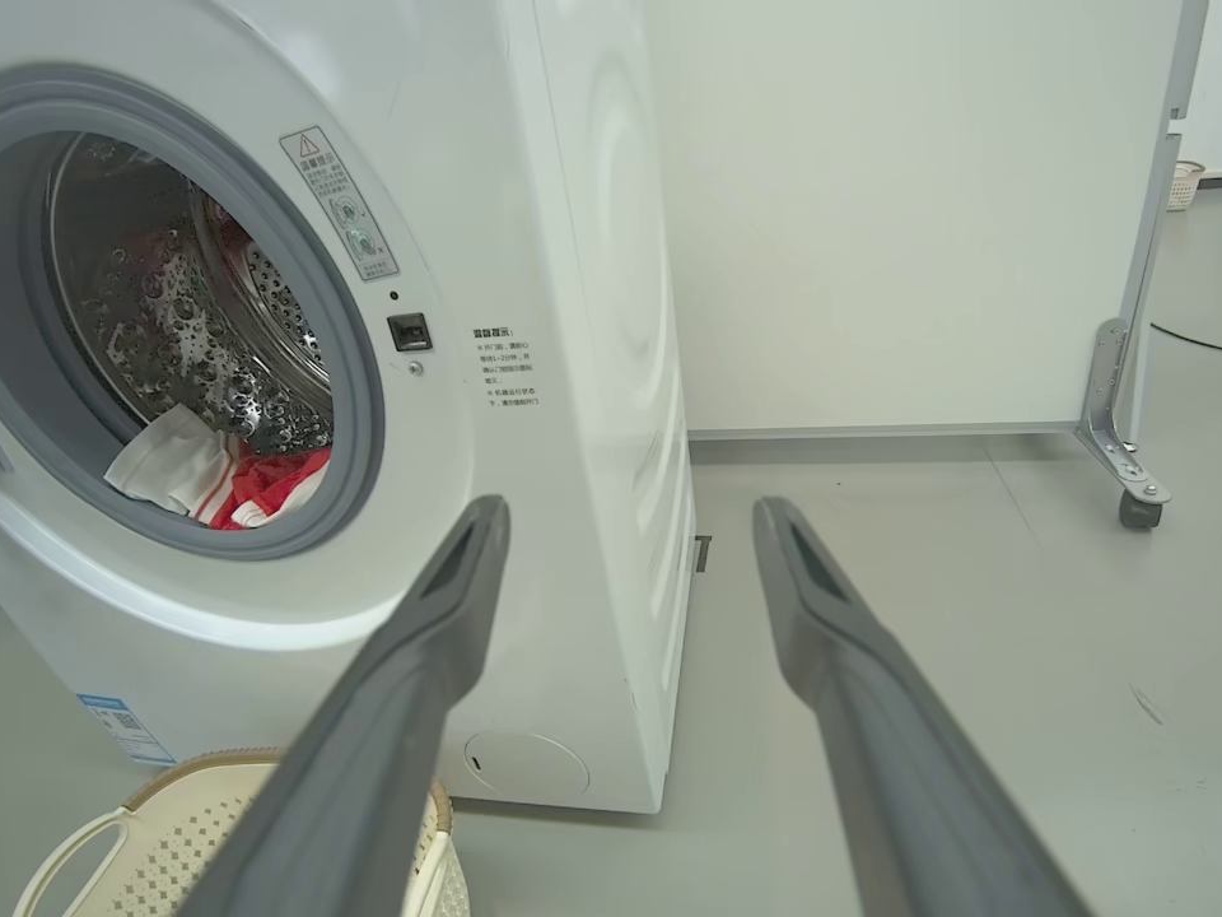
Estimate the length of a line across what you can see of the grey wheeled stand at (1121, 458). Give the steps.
Physical size: about 24.2 cm
Endpoints: (1094, 343), (1138, 529)
Size in the image = sqrt((1138 - 1094)^2 + (529 - 343)^2) = 191 px
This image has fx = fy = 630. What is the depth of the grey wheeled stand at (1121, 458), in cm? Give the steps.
Distance = focal length * physical size / size in the image = 630 * 24.2 / 191 = 79.8 cm
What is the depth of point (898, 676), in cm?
7.1
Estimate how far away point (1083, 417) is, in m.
0.847
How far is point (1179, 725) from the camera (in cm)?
53.2
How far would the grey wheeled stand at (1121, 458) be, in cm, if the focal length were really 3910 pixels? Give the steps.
Distance = focal length * physical size / size in the image = 3910 * 24.2 / 191 = 495.4 cm
